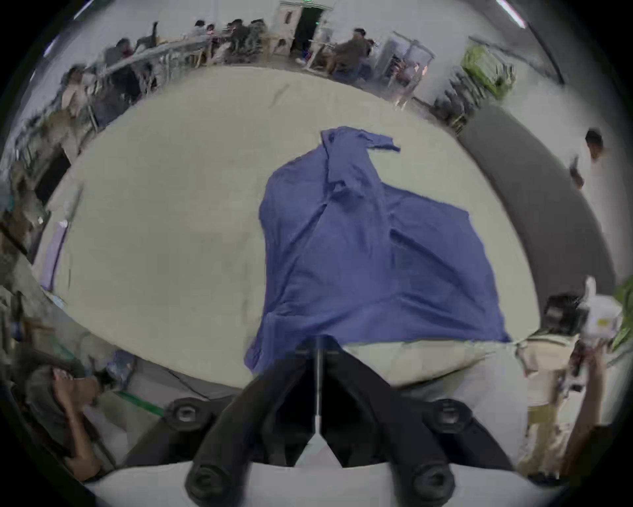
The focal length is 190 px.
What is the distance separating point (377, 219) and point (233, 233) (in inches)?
9.76

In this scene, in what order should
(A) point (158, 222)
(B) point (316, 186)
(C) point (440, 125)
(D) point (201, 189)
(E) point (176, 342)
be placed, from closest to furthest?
(E) point (176, 342) → (A) point (158, 222) → (D) point (201, 189) → (B) point (316, 186) → (C) point (440, 125)

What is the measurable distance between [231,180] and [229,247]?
5.47 inches

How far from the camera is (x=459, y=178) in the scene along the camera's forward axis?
61.4 cm

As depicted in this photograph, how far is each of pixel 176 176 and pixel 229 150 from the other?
12.5 cm

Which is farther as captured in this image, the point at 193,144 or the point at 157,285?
the point at 193,144

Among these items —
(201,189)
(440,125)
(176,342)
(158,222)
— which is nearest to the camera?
(176,342)

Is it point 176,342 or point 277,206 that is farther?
point 277,206

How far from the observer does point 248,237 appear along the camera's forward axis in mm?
263

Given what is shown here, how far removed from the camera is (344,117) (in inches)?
21.51

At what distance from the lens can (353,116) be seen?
57.6 centimetres

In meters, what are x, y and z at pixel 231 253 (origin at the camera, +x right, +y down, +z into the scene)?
(-0.118, 0.000, 0.245)

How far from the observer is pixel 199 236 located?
0.797 ft

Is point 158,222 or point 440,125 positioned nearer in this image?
point 158,222

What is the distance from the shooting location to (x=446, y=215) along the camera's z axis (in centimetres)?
43.2

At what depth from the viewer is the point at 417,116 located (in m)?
0.980

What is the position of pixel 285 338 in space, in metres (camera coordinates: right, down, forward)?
(-0.037, 0.099, 0.206)

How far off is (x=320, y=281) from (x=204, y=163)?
1.054 ft

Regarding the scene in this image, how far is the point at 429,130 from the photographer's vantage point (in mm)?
865

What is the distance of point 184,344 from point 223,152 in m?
0.360

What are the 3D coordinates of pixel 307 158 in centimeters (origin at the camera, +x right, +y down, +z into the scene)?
(-1.9, -20.6, 37.2)

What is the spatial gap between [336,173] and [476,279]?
1.381 feet

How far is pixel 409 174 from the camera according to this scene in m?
0.471
